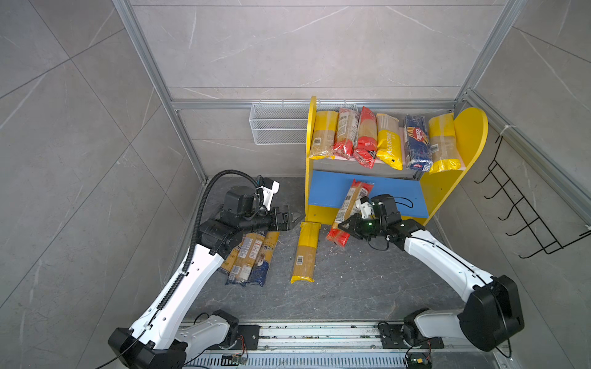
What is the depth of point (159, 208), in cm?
88.9
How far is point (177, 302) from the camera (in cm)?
40.3
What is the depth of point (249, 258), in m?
0.896
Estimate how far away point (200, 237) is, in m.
0.472
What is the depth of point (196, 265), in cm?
43.9
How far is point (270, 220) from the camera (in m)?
0.590
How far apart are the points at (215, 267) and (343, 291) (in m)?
0.556
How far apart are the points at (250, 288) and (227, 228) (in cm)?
46.2
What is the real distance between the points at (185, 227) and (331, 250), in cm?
70.3
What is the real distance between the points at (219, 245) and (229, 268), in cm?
47.6
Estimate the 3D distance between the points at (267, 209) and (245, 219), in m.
0.070
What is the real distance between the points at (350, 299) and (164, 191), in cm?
85.5
